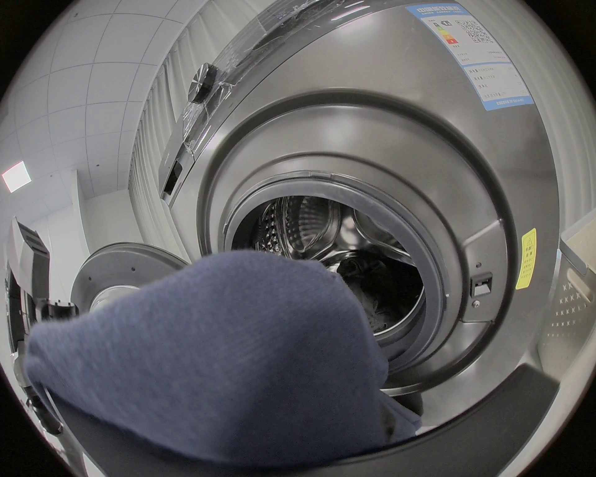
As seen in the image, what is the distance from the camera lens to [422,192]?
10.7 cm

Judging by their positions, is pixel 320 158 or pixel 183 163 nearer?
pixel 320 158

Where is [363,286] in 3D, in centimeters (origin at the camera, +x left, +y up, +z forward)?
(-15.3, -11.2, 35.5)

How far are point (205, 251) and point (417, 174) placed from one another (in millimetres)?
365

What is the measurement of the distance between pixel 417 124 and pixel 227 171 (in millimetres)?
219

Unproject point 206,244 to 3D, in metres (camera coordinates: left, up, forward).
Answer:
(0.186, -0.013, 0.301)

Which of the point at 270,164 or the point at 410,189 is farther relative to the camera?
the point at 270,164

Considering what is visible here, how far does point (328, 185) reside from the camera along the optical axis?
0.140 meters

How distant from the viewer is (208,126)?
0.583 feet

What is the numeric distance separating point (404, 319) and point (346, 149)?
0.875 ft

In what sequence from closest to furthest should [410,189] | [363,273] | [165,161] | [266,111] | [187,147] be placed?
[410,189]
[266,111]
[187,147]
[165,161]
[363,273]

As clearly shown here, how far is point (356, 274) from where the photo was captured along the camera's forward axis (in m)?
0.393

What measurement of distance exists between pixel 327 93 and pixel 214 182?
19.3 cm

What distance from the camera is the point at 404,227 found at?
4.74 inches

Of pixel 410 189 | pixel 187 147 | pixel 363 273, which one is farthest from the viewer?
pixel 363 273

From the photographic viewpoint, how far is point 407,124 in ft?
0.301

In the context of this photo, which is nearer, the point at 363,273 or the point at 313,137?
the point at 313,137

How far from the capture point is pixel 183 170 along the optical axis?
0.807 feet

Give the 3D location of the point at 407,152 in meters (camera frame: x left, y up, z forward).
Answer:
(-0.086, 0.067, 0.103)

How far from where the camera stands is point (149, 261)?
0.803 ft

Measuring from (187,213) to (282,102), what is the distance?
284 millimetres

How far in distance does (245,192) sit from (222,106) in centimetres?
11.7

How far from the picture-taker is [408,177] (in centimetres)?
11.0
